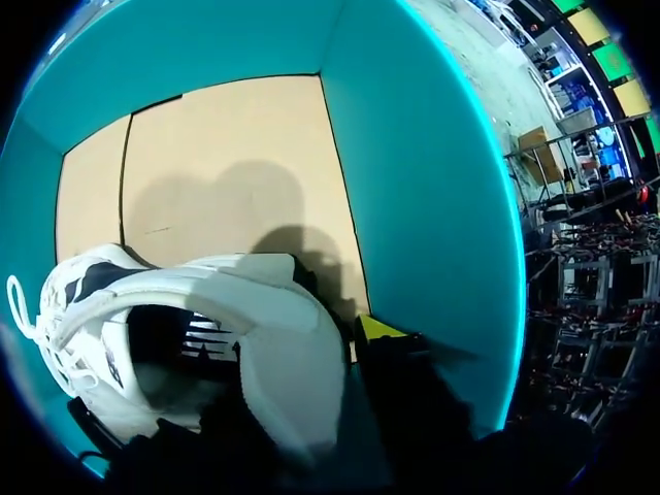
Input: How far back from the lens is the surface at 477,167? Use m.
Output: About 0.060 meters.
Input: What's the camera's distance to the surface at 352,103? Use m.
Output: About 0.136 meters.
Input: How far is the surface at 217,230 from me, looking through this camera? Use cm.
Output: About 15.0 centimeters.
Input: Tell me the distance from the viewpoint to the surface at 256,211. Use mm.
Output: About 160 millimeters.
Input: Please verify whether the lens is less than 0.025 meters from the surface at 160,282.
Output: No.
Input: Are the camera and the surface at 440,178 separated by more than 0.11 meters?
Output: No.
